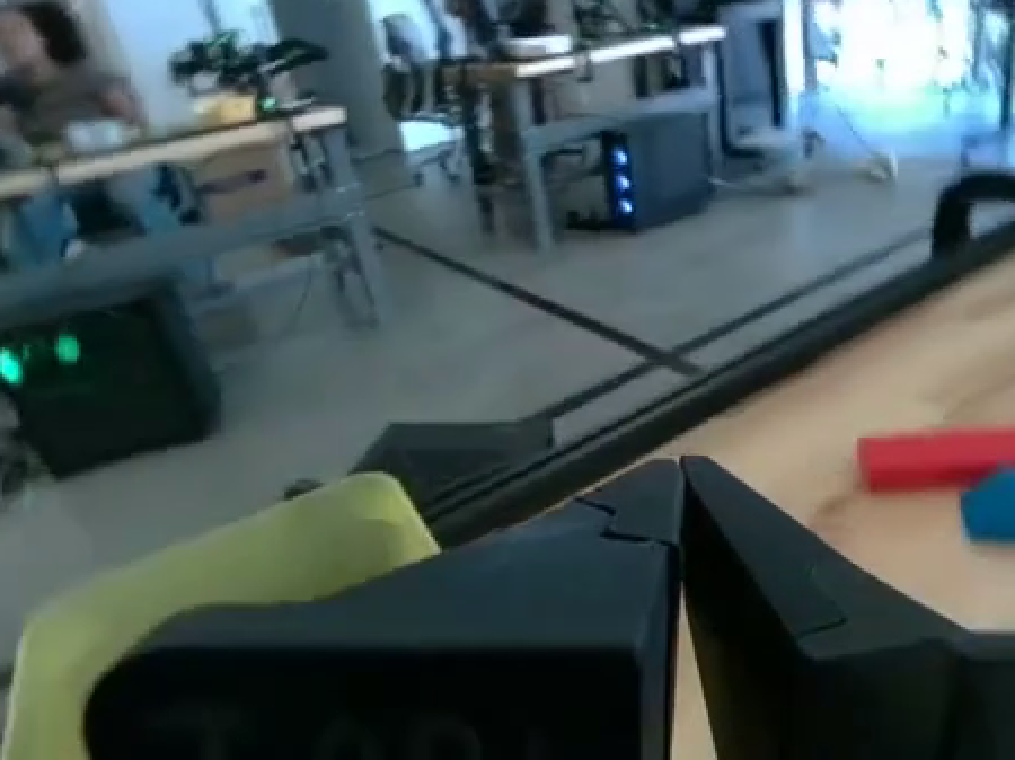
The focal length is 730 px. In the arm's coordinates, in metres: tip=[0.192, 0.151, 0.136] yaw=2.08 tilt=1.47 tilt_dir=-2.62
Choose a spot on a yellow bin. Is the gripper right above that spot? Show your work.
Yellow bin: at (346, 533)
Going straight down, the gripper lands: below the picture
Error right in the picture ≈ -0.133 m
Error up in the picture ≈ 0.145 m
Picture right, in the arm's axes = (cos(yaw), sin(yaw)) = (cos(2.08), sin(2.08)) = (-0.487, 0.873)
Picture up, in the arm's axes = (-sin(yaw), cos(yaw)) = (-0.873, -0.487)
Move = error right * picture right + error up * picture up = -0.133 * (-0.487, 0.873) + 0.145 * (-0.873, -0.487) = (-0.062, -0.187) m
Goal = tip + move = (0.192, 0.151) + (-0.062, -0.187) = (0.130, -0.036) m
Distance to move = sqrt((-0.062)^2 + (-0.187)^2) = 0.197 m
Lined up (within 0.02 m)? 0.197 >= 0.02, so no
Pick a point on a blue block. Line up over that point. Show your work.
Blue block: at (1009, 510)
Going straight down, the gripper lands: below the picture
Error right in the picture ≈ 0.142 m
Error up in the picture ≈ 0.161 m
Picture right, in the arm's axes = (cos(yaw), sin(yaw)) = (cos(2.08), sin(2.08)) = (-0.487, 0.873)
Picture up, in the arm's axes = (-sin(yaw), cos(yaw)) = (-0.873, -0.487)
Move = error right * picture right + error up * picture up = 0.142 * (-0.487, 0.873) + 0.161 * (-0.873, -0.487) = (-0.210, 0.046) m
Goal = tip + move = (0.192, 0.151) + (-0.210, 0.046) = (-0.018, 0.197) m
Distance to move = sqrt((-0.210)^2 + 0.046^2) = 0.215 m
Lined up already (within 0.02 m)? 0.215 >= 0.02, so no
